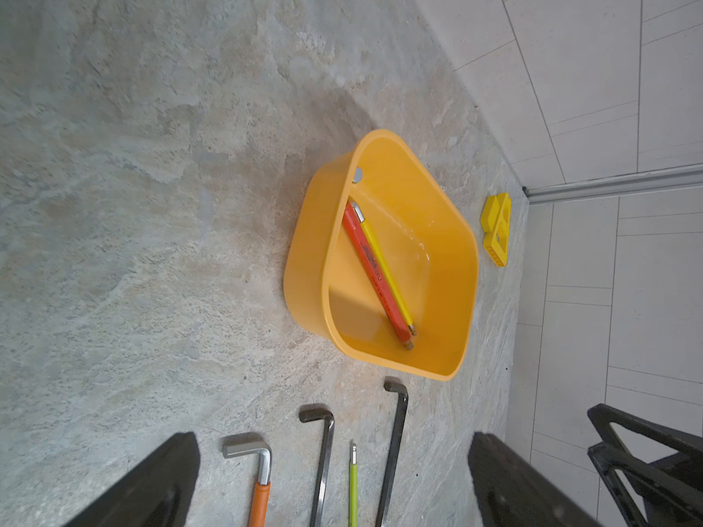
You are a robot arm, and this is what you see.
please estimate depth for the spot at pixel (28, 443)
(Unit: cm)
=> 12.7
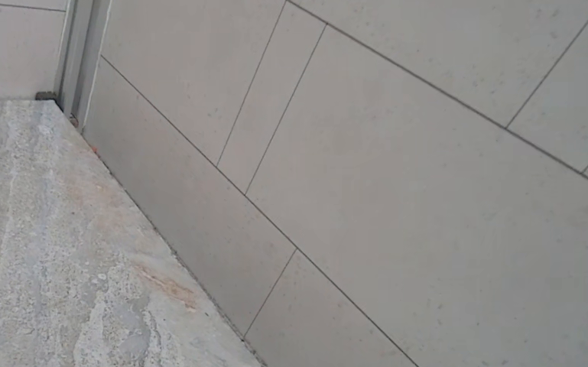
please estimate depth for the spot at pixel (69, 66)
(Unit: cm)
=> 52.0
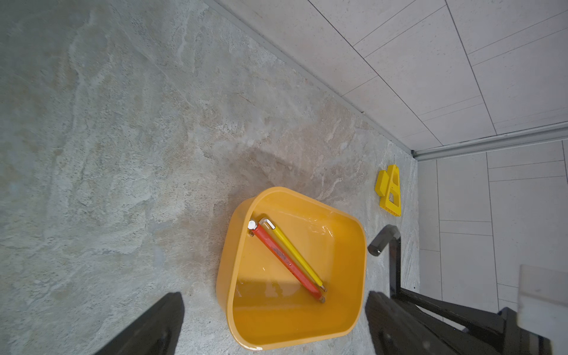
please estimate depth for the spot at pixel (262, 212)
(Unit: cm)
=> 29.0
